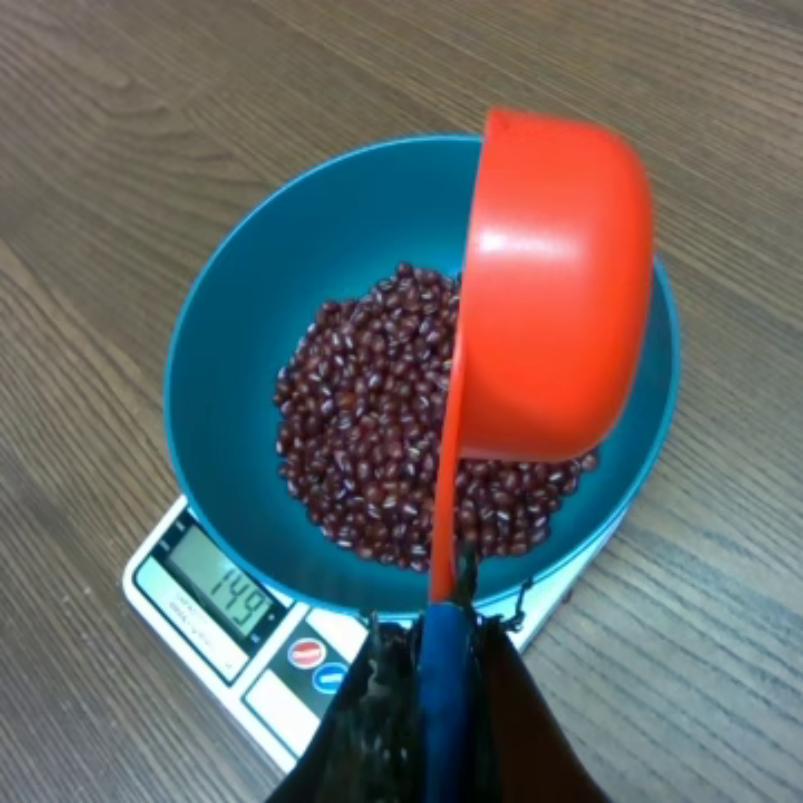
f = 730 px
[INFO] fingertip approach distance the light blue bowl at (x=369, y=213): 0.215 m.
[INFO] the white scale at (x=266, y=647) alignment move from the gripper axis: 0.079 m left and 0.140 m down.
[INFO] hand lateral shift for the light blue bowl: 0.037 m left.
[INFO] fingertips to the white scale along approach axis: 0.149 m.
